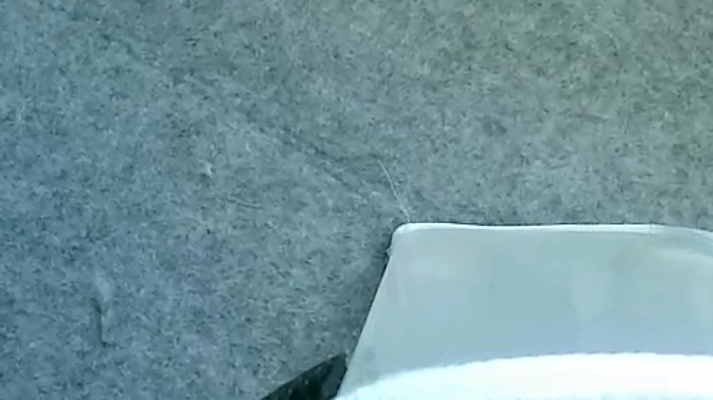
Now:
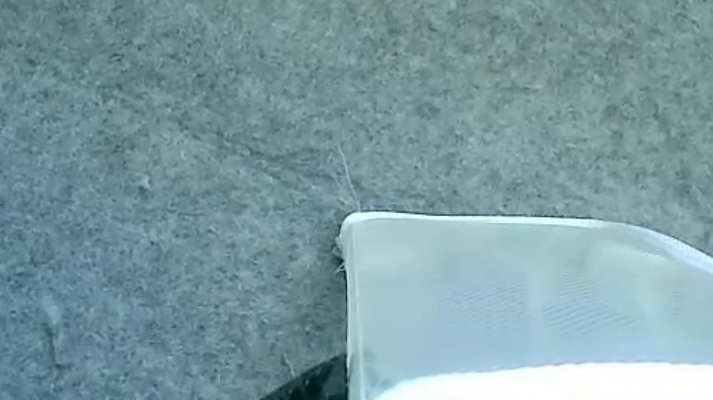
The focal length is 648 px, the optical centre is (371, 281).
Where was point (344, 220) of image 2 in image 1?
[396, 229]
